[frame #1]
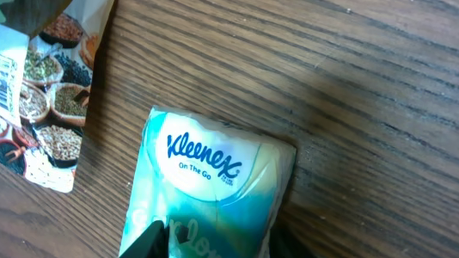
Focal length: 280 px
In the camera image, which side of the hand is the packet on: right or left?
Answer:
left
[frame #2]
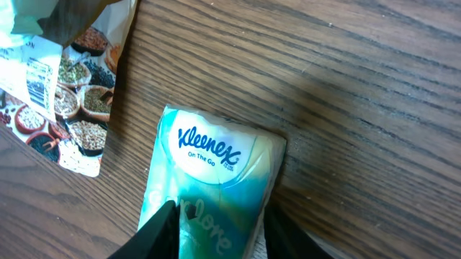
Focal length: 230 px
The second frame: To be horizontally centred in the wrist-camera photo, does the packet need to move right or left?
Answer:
right
